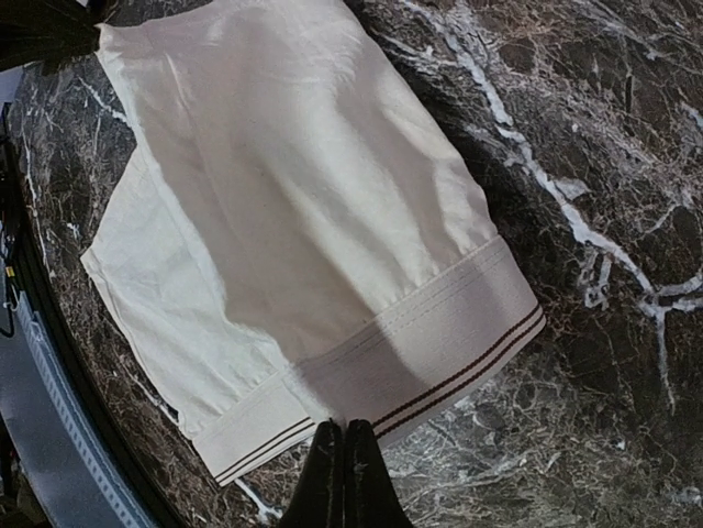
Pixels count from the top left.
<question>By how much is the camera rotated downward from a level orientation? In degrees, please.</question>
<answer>66°</answer>
